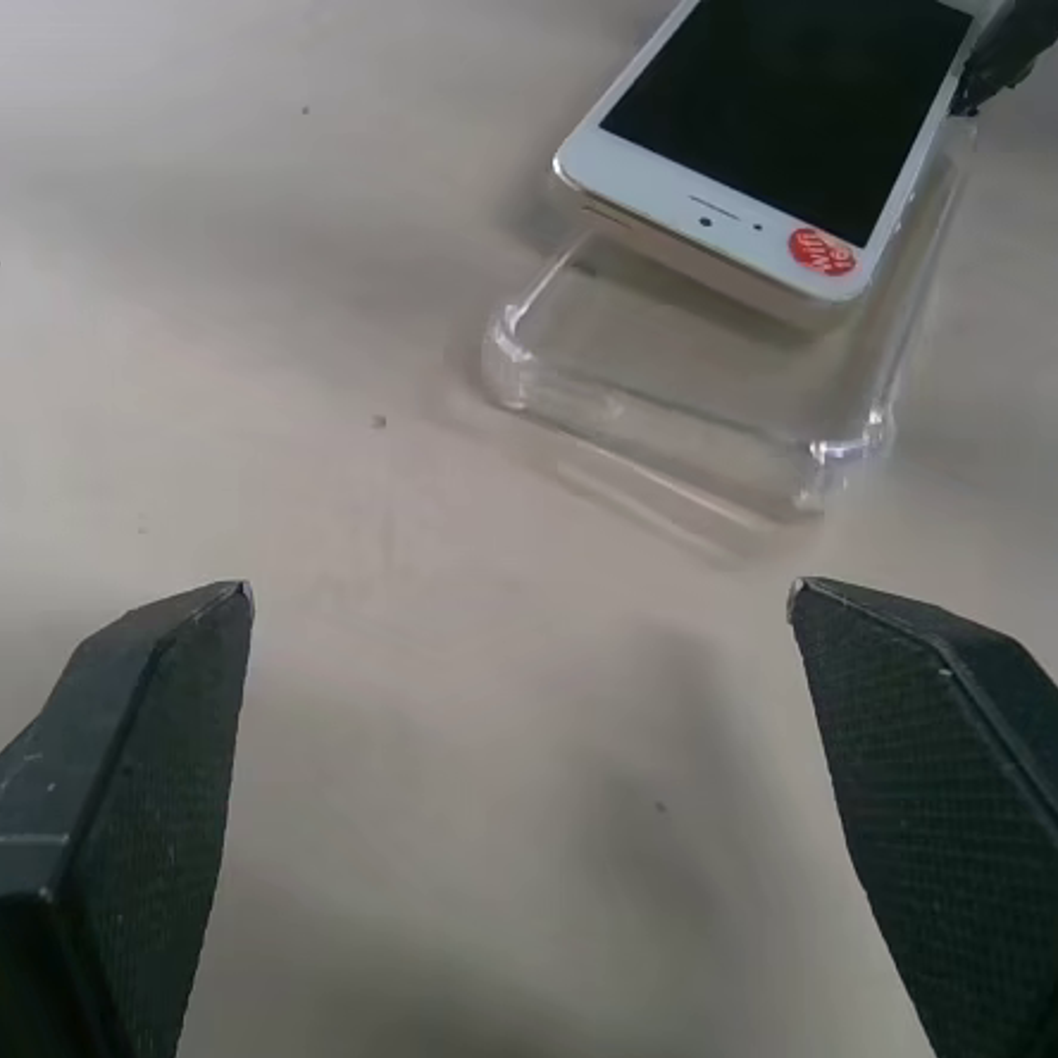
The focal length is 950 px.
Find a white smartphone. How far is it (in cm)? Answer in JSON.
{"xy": [758, 148], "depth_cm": 15.7}
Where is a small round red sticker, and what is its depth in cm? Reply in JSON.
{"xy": [820, 251], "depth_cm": 14.4}
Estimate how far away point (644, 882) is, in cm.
10.2
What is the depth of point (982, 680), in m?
0.07
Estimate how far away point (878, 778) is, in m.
0.08
